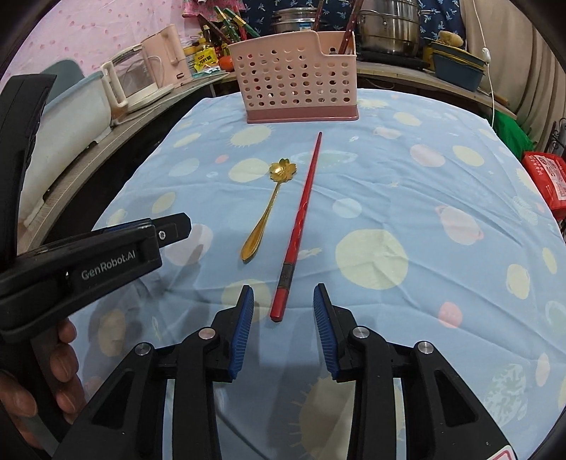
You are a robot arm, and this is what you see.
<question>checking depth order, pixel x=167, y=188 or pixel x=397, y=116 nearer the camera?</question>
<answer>Pixel x=167, y=188.</answer>
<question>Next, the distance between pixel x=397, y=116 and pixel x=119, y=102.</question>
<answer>72 cm.</answer>
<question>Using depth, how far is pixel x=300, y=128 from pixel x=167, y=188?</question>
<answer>20 cm.</answer>
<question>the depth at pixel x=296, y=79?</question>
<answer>25 cm.</answer>
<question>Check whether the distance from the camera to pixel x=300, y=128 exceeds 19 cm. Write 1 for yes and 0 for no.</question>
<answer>1</answer>
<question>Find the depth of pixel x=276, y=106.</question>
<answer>30 cm.</answer>
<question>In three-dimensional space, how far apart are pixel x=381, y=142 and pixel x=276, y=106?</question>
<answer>17 cm.</answer>
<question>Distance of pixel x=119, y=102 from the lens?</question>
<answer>42 cm.</answer>
